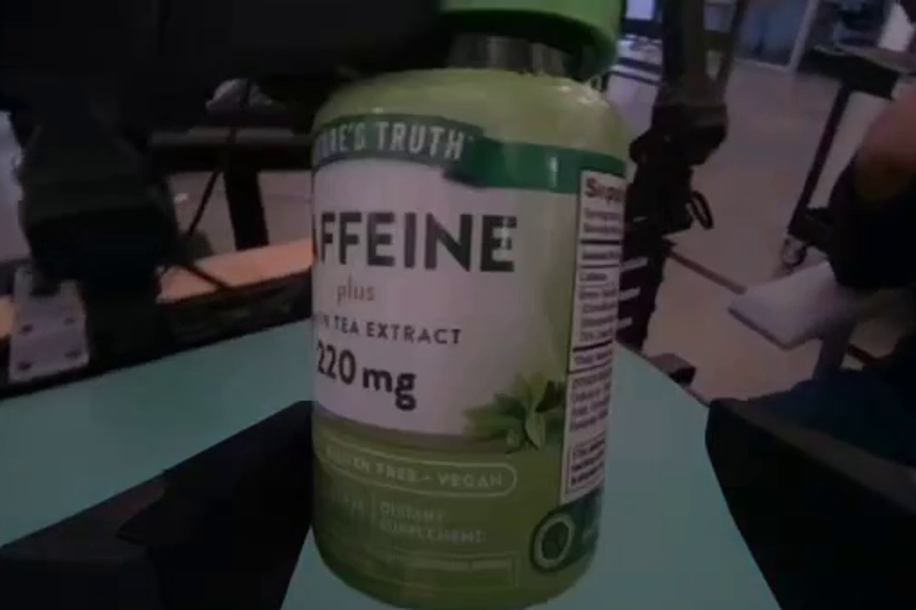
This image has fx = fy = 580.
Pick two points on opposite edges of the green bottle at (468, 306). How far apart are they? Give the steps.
Real span ~ 4.5 cm
Edge pixels: (313, 306), (616, 306)
Apparent span = 616 - 313 = 303 px
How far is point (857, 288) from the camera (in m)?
0.660
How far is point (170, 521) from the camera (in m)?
0.063
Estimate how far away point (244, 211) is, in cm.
131.9
